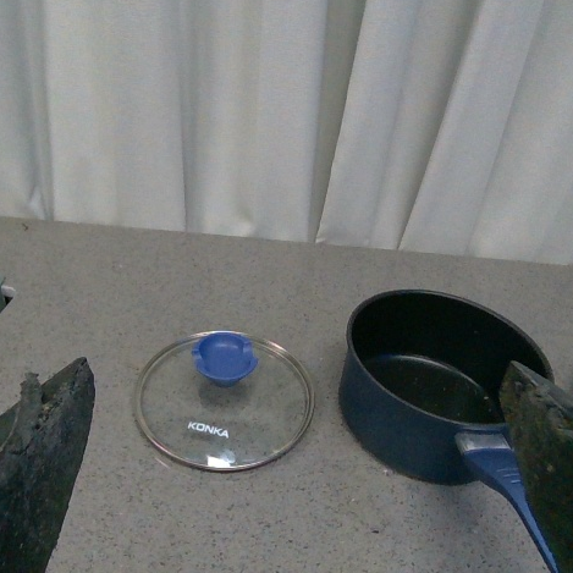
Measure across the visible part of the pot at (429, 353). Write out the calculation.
True size ~ 15.6 cm
Edge pixels: (428, 481), (523, 333)
Size in the image = sqrt((523 - 428)**2 + (481 - 333)**2) = 176 px
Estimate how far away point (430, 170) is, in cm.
64.6
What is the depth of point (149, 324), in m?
0.550
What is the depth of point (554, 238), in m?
0.708
